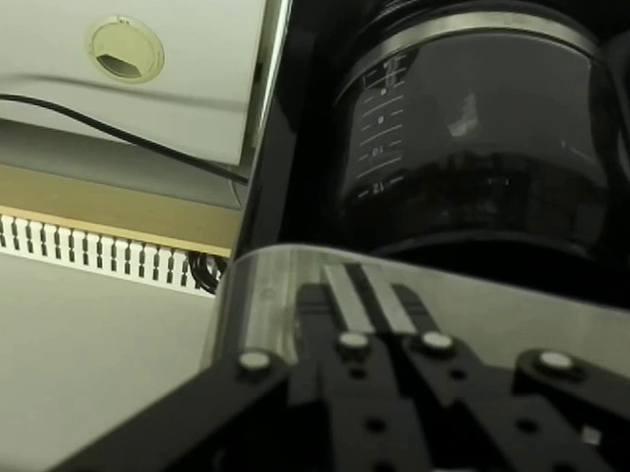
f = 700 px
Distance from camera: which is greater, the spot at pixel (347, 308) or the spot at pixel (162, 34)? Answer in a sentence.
Comparing the spot at pixel (162, 34) and the spot at pixel (347, 308), the more distant object is the spot at pixel (162, 34).
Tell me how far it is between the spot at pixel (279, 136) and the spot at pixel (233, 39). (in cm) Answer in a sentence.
The spot at pixel (233, 39) lies at a distance from the spot at pixel (279, 136) of about 31.9 centimetres.
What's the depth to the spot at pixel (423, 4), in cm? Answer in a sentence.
The distance between the lens and the spot at pixel (423, 4) is 34.9 centimetres.
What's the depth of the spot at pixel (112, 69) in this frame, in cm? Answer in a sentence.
The camera's distance to the spot at pixel (112, 69) comes out to 66.3 centimetres.
